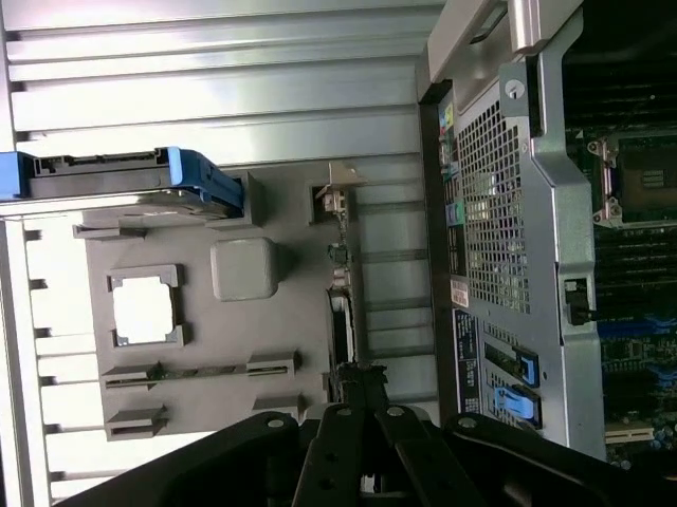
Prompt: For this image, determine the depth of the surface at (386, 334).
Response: About 34.3 cm.

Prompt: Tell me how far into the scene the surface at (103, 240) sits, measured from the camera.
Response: Maybe 32.1 cm.

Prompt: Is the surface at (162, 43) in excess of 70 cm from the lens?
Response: no

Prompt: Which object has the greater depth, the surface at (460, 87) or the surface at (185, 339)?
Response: I'd go with the surface at (185, 339).

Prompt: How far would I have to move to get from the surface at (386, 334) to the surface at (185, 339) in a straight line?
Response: Best guess: 16.0 cm.

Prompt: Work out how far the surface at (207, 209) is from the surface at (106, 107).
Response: Somewhere around 17.3 cm.

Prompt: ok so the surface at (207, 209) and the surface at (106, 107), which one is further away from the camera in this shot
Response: Looks like the surface at (106, 107).

